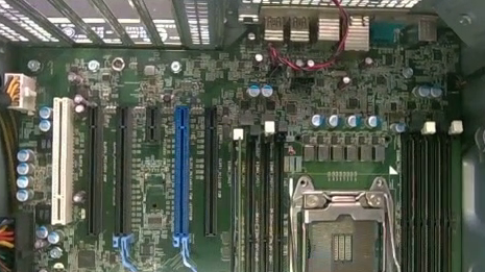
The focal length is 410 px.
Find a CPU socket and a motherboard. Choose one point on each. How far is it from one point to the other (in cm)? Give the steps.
CPU socket: at (344, 264), depth ≈ 29.6 cm
Motherboard: at (189, 175), depth ≈ 29.3 cm
Gap across the image ≈ 12.9 cm
Depth gap = 29.6 − 29.3 = 0.3 cm
Straight-line distance = √(gap across the image² + depth gap²) = √(12.9² + 0.3²) = 12.9 cm
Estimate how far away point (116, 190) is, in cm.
28.6
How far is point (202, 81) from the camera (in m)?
0.298
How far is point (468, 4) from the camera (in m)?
0.229
